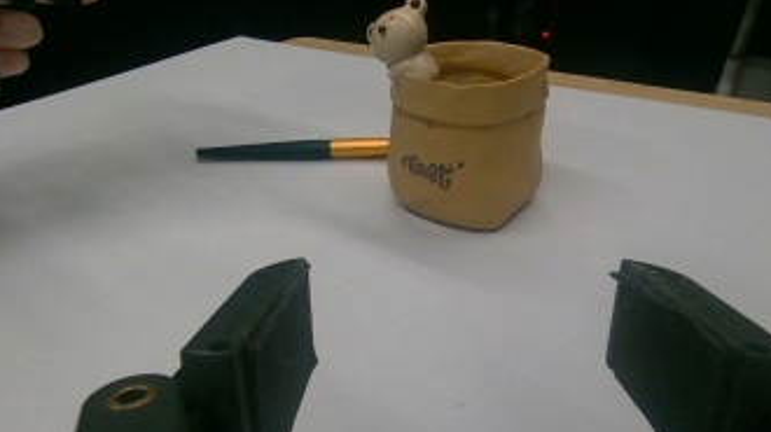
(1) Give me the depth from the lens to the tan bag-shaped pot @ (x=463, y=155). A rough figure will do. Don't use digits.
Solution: twenty-four centimetres
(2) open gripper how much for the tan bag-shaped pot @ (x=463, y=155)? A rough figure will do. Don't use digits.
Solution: seven centimetres
